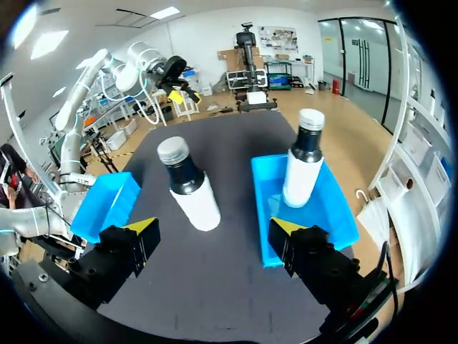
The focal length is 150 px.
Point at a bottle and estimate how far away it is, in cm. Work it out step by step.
Pixel: (191, 191)
Opposite edges: (169, 191), (207, 178)
Apparent size = sqrt((207 - 169)^2 + (191 - 178)^2) = 40 px
True size ≈ 6.3 cm
Distance = focal length * true size / apparent size = 150 * 6.3 / 40 = 23.6 cm
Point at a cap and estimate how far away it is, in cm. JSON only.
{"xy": [172, 150], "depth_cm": 18.3}
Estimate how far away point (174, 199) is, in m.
0.38
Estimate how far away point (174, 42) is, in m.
2.87
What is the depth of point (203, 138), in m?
0.57
